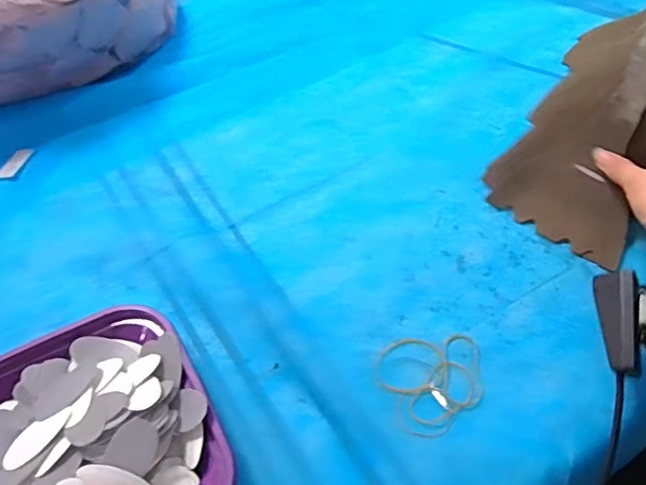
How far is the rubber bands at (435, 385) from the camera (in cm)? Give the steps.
Edges: (375, 378), (482, 379)
Actual span ≈ 8.1 cm
Apparent span = √((482 - 375)² + (379 - 378)²) = 107 px
Focal length ≈ 550 px
Depth = focal length · actual span / apparent span = 550 · 8.1 / 107 = 41.6 cm
